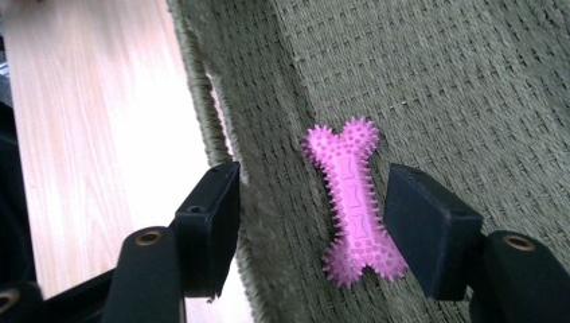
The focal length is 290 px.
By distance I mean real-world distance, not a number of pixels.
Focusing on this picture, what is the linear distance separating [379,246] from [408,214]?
11.7 centimetres

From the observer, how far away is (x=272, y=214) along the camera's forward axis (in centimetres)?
23.5

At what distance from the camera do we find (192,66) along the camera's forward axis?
0.479 ft

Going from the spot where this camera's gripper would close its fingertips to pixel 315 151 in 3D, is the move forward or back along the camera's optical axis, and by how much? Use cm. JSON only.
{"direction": "forward", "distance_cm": 10.3}

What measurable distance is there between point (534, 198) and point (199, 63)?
24.7cm

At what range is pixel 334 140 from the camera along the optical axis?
0.216 m

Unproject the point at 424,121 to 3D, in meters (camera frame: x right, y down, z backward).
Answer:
(0.113, -0.032, -0.236)

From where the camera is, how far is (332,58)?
0.260 m

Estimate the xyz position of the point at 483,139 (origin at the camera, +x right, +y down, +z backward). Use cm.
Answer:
(15.4, -1.7, -22.6)

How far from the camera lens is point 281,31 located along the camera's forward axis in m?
0.274

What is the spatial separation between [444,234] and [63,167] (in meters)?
0.344

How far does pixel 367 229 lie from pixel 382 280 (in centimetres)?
4.8

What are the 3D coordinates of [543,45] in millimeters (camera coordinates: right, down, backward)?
(207, -93, -232)

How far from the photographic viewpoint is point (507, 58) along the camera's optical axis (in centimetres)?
23.5

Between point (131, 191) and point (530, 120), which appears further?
point (131, 191)

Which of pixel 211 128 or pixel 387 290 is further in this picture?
pixel 387 290

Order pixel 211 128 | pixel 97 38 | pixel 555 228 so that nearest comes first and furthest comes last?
pixel 211 128
pixel 555 228
pixel 97 38

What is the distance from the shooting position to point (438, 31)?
0.249 metres

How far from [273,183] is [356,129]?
0.081 metres

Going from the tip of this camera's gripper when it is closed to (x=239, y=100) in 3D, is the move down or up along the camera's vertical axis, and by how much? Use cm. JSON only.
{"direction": "up", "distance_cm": 6.1}

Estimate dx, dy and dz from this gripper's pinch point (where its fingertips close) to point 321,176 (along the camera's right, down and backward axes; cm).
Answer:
(2.2, 0.6, -12.7)

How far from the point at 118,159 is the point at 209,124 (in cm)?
19.3

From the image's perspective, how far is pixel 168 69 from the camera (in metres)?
0.293

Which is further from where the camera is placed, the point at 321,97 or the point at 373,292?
the point at 321,97

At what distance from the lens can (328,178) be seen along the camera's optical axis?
0.701 ft

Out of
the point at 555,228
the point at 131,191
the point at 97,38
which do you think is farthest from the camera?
the point at 97,38

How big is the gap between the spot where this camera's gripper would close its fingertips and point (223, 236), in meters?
0.044
